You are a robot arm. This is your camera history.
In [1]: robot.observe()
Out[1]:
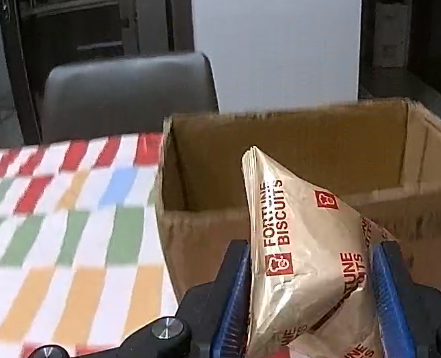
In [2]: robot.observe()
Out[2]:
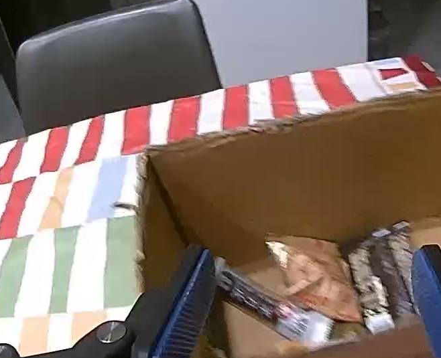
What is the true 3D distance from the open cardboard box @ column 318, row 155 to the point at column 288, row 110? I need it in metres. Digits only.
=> 0.265
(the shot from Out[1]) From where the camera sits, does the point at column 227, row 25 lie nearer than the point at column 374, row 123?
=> No.
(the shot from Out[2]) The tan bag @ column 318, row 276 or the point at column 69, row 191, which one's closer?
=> tan bag @ column 318, row 276
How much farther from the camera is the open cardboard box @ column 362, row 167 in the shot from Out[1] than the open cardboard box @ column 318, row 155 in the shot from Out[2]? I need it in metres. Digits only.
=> 0.120
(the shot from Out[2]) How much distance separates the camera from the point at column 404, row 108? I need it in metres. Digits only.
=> 0.247
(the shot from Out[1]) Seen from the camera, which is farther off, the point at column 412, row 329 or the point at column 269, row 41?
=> point at column 269, row 41
